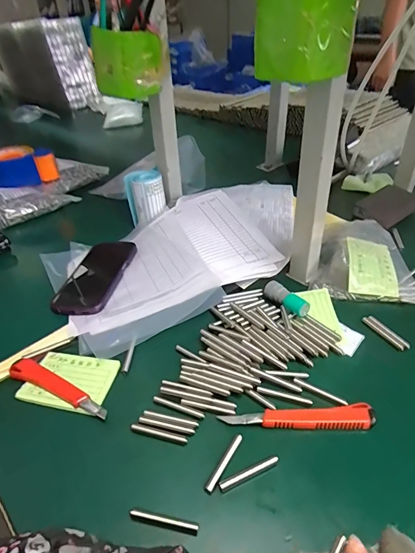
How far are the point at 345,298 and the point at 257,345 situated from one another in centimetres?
15.9

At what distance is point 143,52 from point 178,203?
248 millimetres

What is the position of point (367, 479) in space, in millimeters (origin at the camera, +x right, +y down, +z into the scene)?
(144, 182, 338)

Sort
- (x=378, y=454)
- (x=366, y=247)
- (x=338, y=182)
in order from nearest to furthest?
(x=378, y=454)
(x=366, y=247)
(x=338, y=182)

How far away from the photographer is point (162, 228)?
0.652m

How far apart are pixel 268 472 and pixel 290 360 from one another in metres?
0.128

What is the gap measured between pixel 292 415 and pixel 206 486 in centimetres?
11.0

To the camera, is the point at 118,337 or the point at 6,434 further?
the point at 118,337

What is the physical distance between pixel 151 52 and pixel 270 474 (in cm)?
54.3

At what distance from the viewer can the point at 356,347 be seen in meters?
0.453

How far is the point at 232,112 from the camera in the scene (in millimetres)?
1235

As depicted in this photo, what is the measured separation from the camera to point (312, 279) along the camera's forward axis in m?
0.548

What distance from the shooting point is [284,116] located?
0.844 m

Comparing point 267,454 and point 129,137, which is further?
point 129,137

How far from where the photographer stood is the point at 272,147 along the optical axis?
893mm

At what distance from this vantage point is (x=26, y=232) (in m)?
0.787

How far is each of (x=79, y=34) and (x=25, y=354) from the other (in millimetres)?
1597

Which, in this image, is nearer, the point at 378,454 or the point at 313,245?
the point at 378,454

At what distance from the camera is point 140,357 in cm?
44.8

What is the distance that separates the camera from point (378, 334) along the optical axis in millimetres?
466

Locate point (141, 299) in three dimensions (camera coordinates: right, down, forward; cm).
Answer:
(-9.4, 3.2, 52.8)

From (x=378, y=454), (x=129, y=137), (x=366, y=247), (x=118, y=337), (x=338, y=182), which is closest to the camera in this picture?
(x=378, y=454)

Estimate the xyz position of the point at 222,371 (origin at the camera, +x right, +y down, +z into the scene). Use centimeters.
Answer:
(1.6, 10.6, 41.8)
